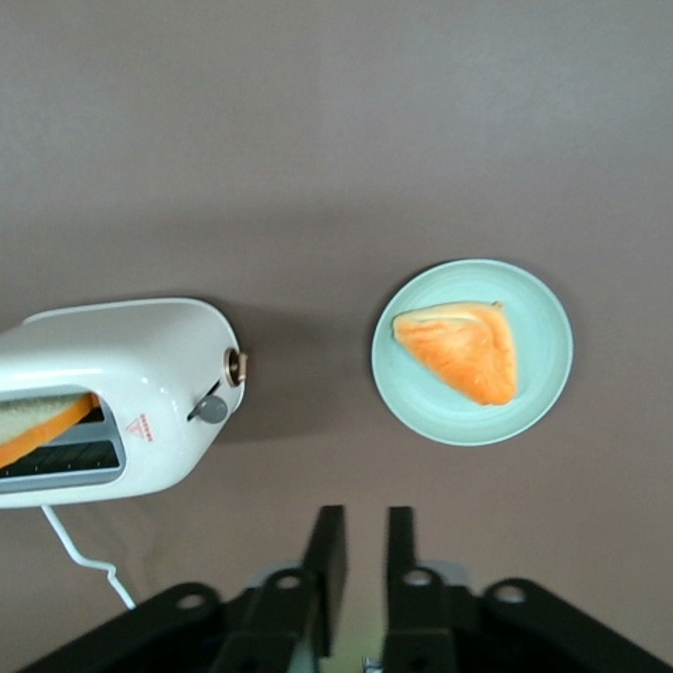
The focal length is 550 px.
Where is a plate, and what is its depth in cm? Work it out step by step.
Pixel: (434, 410)
Endpoints: (372, 352), (573, 352)
Apparent size = 573 - 372 = 201 px
Real size ≈ 20.2 cm
Distance = focal length * real size / apparent size = 550 * 20.2 / 201 = 55.3 cm
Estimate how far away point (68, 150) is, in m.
0.506
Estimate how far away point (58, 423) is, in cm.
40.1
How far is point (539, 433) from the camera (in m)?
0.600
